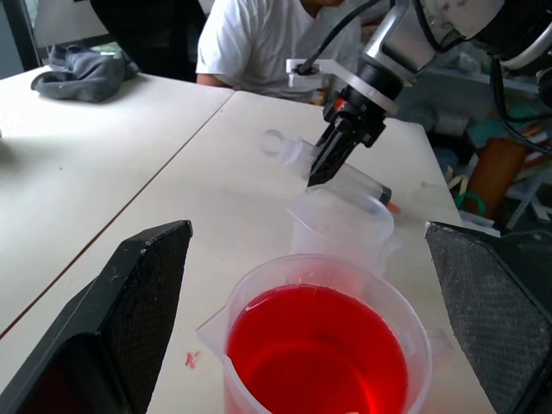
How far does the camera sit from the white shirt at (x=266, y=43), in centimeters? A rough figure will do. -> 87
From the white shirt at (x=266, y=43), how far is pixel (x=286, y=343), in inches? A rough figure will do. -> 33
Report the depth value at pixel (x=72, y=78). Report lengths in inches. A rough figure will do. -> 22
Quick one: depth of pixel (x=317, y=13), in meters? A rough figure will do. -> 0.87
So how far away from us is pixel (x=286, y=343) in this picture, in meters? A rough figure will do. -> 0.21
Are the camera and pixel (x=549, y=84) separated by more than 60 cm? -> No
